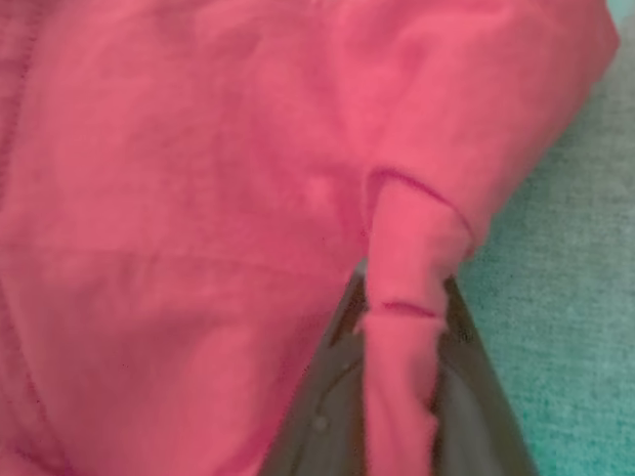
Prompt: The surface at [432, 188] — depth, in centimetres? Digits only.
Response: 8

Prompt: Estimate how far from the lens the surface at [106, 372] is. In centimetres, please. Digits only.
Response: 11

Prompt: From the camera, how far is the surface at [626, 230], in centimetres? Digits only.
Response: 10

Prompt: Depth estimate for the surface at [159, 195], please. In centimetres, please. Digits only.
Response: 11

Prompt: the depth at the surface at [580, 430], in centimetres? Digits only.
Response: 9

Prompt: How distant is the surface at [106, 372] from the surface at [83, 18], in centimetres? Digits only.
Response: 8

